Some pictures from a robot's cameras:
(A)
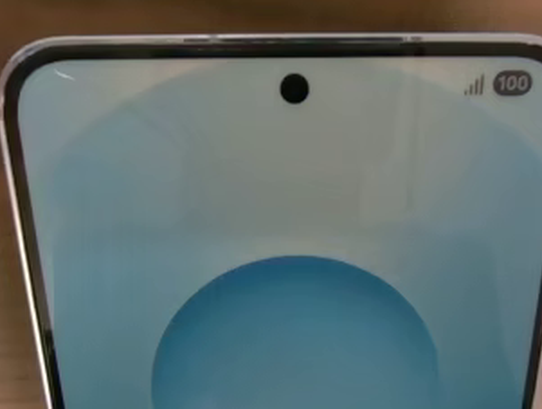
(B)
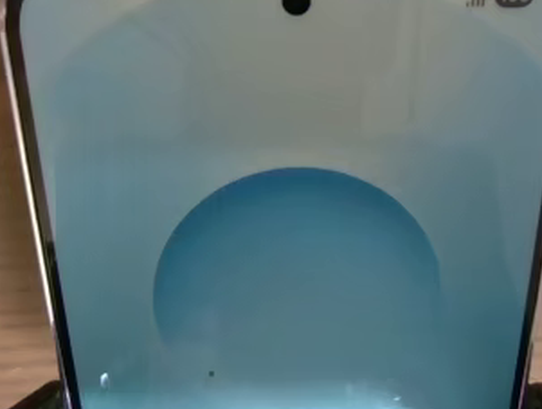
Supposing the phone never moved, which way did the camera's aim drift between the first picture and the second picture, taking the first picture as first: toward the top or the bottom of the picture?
the bottom
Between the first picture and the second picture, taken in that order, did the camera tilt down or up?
down
